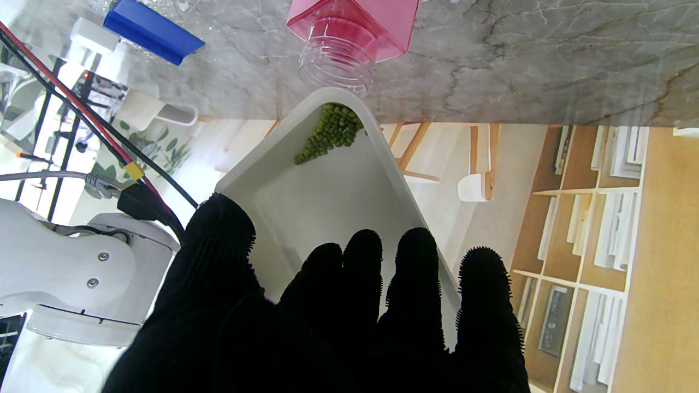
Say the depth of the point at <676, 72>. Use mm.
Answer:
270
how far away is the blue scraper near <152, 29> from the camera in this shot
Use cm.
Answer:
45.0
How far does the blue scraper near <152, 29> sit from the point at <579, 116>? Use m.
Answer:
0.623
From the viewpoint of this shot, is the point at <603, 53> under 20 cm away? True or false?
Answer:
false
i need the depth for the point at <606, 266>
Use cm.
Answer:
32.5
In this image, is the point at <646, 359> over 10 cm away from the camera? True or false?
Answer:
true
